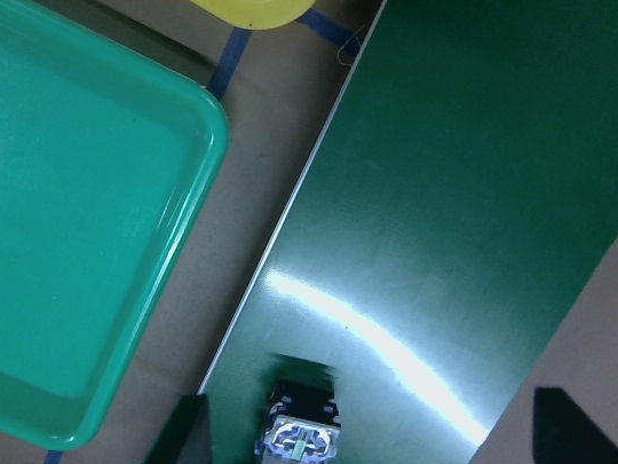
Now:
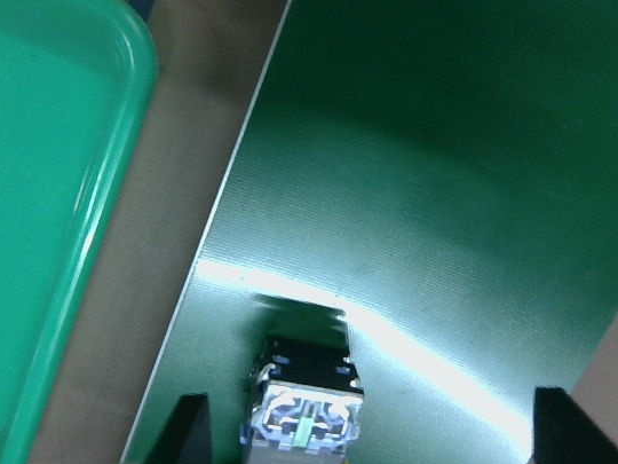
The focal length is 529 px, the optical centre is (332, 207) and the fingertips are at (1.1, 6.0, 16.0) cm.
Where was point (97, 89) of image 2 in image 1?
[180, 146]
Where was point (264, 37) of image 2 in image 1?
[308, 117]
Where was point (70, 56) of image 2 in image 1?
[161, 122]
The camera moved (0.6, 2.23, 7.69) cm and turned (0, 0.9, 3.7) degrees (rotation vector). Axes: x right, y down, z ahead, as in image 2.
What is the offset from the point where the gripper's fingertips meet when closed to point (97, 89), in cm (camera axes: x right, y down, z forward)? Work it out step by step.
Match in image 1: (180, 146)
Lens distortion: small
Without the rotation = (180, 146) rotated by (0, -0.9, -3.7) degrees = (167, 156)
Disparity in x = 167 − 97 = 70 px
Pixels from centre = 167 − 332 = -165 px
Depth = (focal length × move right − pixels from centre × move ahead) ÷ disparity = (529 × 0.6 − (-165) × 7.69) ÷ 70 = (317.4 − (-1268.85)) ÷ 70 = 1586.25 ÷ 70 = 22.7 cm
Right of the camera = (x − centre x) × depth ÷ focal length = (97 − 332) × 22.7 ÷ 529 = -10.1 cm
Down from the camera = (y − centre y) × depth ÷ focal length = (89 − 207) × 22.7 ÷ 529 = -5.1 cm
Offset = (right, down, depth) − fingertips = (-10.1, -5.1, 22.7) − (1.1, 6.0, 16.0) = (-11.2, -11.1, 6.7) cm
Between the fingers? no
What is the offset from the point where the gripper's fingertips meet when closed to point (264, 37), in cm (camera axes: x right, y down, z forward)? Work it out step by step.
Match in image 1: (308, 117)
Lens distortion: small
Without the rotation = (308, 117) rotated by (0, -0.9, -3.7) degrees = (294, 119)
Disparity in y = 119 − 37 = 82 px
Pixels from centre = 119 − 207 = -88 px
Depth = (focal length × move down − pixels from centre × move ahead) ÷ disparity = (529 × 2.23 − (-88) × 7.69) ÷ 82 = (1179.67 − (-676.72)) ÷ 82 = 1856.39 ÷ 82 = 22.6 cm
Right of the camera = (x − centre x) × depth ÷ focal length = (264 − 332) × 22.6 ÷ 529 = -2.9 cm
Down from the camera = (y − centre y) × depth ÷ focal length = (37 − 207) × 22.6 ÷ 529 = -7.3 cm
Offset = (right, down, depth) − fingertips = (-2.9, -7.3, 22.6) − (1.1, 6.0, 16.0) = (-4.0, -13.3, 6.6) cm
Between the fingers? no
